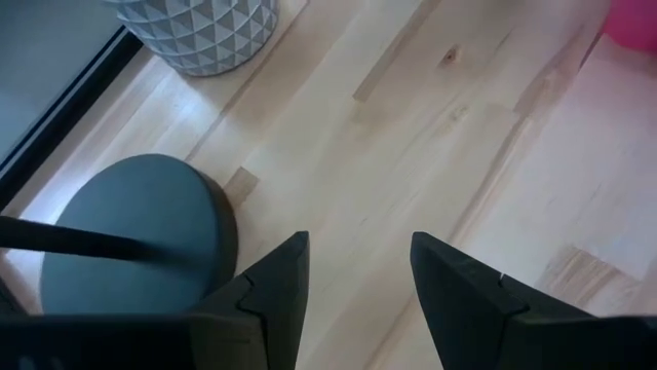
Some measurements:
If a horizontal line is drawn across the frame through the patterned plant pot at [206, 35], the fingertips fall below it.
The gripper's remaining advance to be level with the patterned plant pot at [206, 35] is 19 cm.
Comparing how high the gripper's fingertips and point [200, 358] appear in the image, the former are higher.
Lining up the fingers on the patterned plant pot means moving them 11 cm left and 8 cm up.
